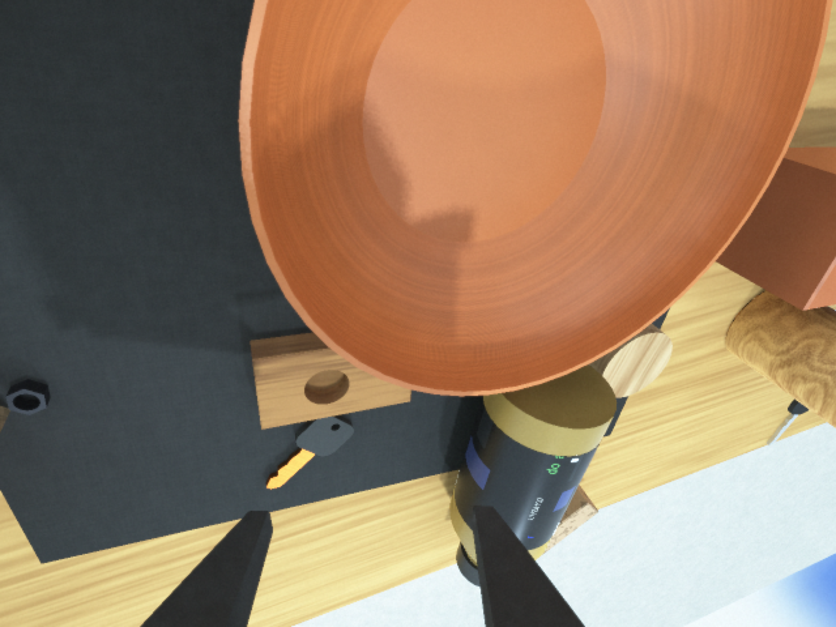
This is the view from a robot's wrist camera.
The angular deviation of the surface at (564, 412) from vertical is 0°.
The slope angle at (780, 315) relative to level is 90°.
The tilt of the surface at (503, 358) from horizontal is 70°.
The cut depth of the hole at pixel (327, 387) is 8 millimeters.
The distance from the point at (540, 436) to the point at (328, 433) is 88 millimeters.
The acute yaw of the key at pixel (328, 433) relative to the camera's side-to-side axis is 40°.
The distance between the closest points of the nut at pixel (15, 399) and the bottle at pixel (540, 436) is 156 millimeters.
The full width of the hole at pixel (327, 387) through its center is 17 millimeters.
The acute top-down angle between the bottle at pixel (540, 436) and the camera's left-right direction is 80°.
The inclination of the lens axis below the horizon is 50°.
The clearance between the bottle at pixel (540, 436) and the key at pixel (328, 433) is 54 millimeters.
